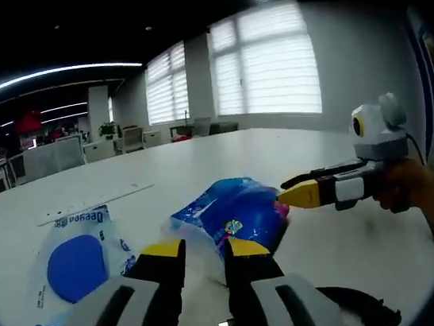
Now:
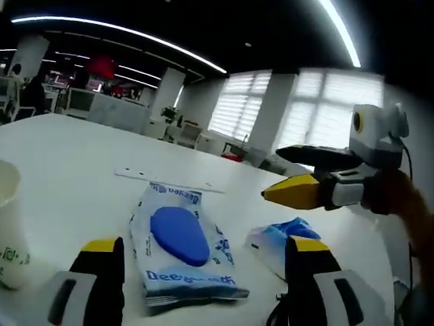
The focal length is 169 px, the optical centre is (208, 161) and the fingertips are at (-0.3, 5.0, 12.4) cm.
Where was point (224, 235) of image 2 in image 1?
[130, 251]
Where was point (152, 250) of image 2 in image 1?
[45, 301]
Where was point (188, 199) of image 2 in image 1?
[91, 221]
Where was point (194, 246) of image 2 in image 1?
[88, 280]
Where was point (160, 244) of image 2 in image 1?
[54, 290]
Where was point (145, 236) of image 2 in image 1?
[40, 287]
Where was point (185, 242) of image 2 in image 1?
[77, 279]
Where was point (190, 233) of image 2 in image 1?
[88, 263]
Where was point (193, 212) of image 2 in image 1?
[98, 234]
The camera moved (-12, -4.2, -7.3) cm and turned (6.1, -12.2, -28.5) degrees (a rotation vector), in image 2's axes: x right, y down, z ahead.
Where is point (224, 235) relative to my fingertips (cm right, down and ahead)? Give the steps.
Same point in image 1: (130, 251)
Lens distortion: too large to triangulate
Depth ≈ 24.1 cm
Right of the camera ≈ 2.4 cm
Down from the camera ≈ 11.4 cm
From the fingertips = (right, down, depth) - fingertips = (2.4, 11.4, 24.1) - (-0.3, 5.0, 12.4) = (2.7, 6.4, 11.7) cm
Would the fingertips close on that exact spot? no
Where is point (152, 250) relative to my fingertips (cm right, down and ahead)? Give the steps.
Same point in image 1: (45, 301)
Lens distortion: too large to triangulate
Depth ≈ 14.8 cm
Right of the camera ≈ -5.7 cm
Down from the camera ≈ 9.1 cm
From the fingertips = (right, down, depth) - fingertips = (-5.7, 9.1, 14.8) - (-0.3, 5.0, 12.4) = (-5.4, 4.1, 2.4) cm
Would the fingertips close on that exact spot? no
